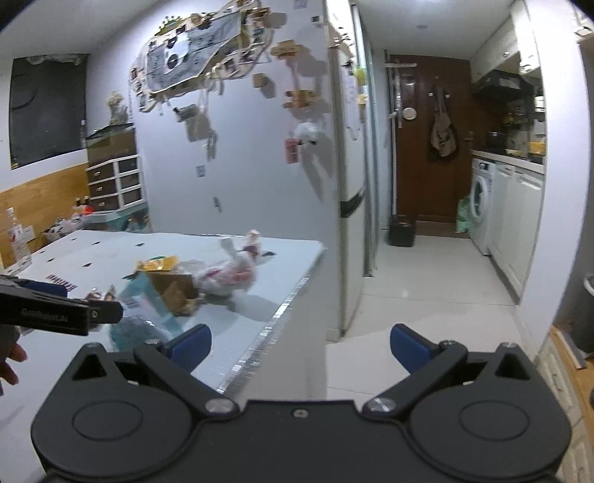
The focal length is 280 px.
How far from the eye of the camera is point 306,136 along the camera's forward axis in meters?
0.954

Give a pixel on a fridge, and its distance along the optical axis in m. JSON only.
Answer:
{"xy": [349, 178], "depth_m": 1.106}

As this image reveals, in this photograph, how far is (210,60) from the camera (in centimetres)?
96.9

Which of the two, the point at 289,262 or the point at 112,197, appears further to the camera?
the point at 112,197

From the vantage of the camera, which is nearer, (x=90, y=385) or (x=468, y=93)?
(x=90, y=385)

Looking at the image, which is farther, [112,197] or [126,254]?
[112,197]

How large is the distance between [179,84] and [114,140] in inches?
18.66

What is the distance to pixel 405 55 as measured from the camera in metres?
2.254

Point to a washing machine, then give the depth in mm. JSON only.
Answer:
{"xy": [481, 204], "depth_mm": 2057}

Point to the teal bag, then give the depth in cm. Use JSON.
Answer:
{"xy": [145, 308], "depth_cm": 29.8}

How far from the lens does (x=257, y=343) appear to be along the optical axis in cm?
31.1

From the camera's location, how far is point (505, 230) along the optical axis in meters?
1.615

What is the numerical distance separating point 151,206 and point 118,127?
0.524 metres

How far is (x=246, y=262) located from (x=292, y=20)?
1058 millimetres

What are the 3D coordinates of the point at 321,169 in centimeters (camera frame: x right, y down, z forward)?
(7.0, -34.9, 104.9)

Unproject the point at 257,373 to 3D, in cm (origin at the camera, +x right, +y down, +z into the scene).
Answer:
(-5.4, 13.5, 30.0)

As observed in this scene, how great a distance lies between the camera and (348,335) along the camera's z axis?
1.401 metres

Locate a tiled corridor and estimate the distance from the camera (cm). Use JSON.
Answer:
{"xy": [427, 282], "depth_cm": 180.7}

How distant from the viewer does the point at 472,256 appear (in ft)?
6.943

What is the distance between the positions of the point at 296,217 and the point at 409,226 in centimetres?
152.7

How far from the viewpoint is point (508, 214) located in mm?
1544
